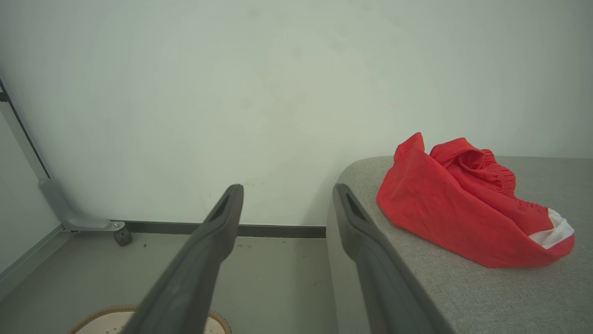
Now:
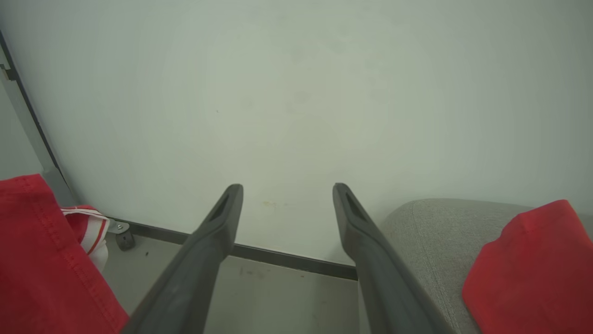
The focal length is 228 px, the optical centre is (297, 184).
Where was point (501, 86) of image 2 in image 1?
[401, 74]
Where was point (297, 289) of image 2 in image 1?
[280, 251]
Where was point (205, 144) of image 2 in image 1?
[191, 140]
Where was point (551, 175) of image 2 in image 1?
[447, 133]
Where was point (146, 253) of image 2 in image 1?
[144, 245]
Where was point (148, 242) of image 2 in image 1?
[145, 236]
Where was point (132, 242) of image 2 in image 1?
[130, 238]
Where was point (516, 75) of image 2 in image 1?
[409, 66]
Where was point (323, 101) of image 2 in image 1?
[281, 96]
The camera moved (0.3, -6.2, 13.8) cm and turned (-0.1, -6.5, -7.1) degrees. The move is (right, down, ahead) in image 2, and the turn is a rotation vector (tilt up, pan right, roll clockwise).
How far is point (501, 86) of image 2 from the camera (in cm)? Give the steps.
Match in image 1: (401, 74)
Lens distortion: too large to triangulate
Estimated depth ≈ 33.7 cm
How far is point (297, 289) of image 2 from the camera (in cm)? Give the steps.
Match in image 1: (280, 251)
Lens distortion: small
Without the rotation = (280, 251) rotated by (0.1, 6.5, 7.1) degrees = (298, 249)
Parallax in y = 249 - 289 = -40 px
Pixels from centre = 249 - 184 = 65 px
Depth = (focal length · move down - pixels from centre · move ahead) / parallax = (228 · (-6.2) - 65 · 13.8) / (-40) = (-1413.6 - 897) / (-40) = -2310.6 / (-40) = 57.8 cm
